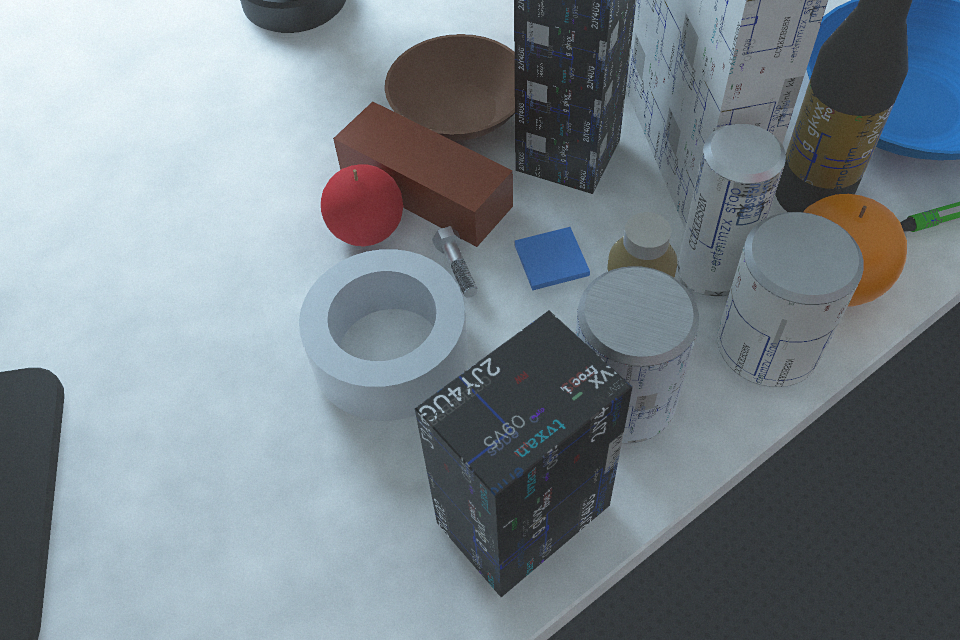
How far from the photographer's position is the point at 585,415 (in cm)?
49.0

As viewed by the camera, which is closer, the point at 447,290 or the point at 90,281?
the point at 447,290

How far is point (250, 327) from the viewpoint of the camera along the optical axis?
72.0 cm

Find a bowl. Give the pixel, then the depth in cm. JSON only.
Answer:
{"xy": [454, 85], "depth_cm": 85.3}

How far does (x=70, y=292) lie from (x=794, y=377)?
0.547 metres

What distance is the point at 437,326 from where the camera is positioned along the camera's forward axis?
656 mm

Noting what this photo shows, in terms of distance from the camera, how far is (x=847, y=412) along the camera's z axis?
155.6cm

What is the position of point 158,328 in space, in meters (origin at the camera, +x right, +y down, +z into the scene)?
(-0.243, 0.006, 0.723)

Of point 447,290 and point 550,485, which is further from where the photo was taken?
point 447,290

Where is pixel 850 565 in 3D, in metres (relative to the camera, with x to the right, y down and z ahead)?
(0.549, 0.364, 1.415)

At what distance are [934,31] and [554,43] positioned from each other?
1.294 feet

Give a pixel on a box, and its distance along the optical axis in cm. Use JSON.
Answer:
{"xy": [524, 449], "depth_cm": 48.0}

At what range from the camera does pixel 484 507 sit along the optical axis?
1.633 ft

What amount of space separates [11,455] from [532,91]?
0.452 m

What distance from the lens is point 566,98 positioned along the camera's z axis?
708 millimetres

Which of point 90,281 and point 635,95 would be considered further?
point 635,95

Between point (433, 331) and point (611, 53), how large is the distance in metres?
0.234

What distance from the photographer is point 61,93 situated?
872 millimetres

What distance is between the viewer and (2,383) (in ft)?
2.259
